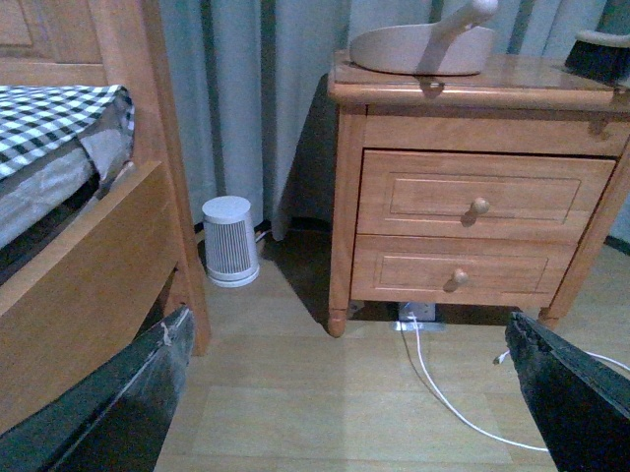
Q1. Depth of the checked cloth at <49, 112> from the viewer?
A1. approximately 39.6 centimeters

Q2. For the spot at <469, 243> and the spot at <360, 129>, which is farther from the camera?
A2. the spot at <469, 243>

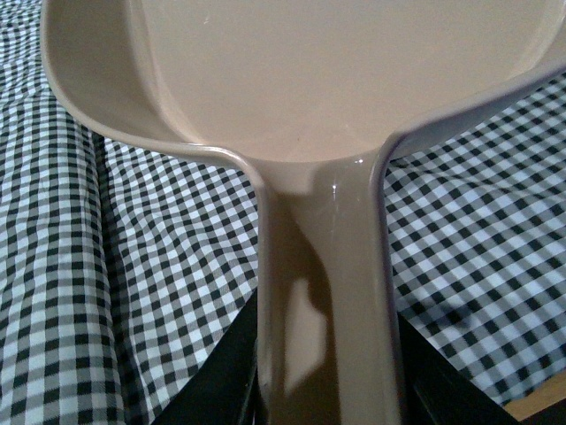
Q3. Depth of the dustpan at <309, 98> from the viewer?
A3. approximately 16.4 centimeters

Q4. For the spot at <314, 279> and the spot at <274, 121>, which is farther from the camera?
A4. the spot at <274, 121>

